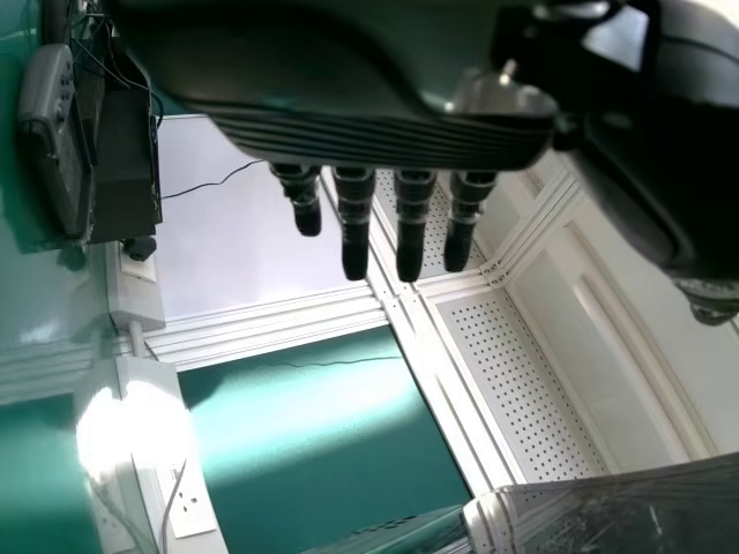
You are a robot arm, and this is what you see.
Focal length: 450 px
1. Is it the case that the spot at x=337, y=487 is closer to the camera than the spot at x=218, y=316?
yes
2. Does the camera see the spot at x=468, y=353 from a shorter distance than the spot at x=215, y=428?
no
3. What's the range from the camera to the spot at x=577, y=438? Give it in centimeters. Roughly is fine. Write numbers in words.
ninety-four centimetres
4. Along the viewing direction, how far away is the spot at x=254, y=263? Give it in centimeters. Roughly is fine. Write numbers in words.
ninety-five centimetres
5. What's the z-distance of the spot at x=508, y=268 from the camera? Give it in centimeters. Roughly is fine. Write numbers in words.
one hundred eleven centimetres
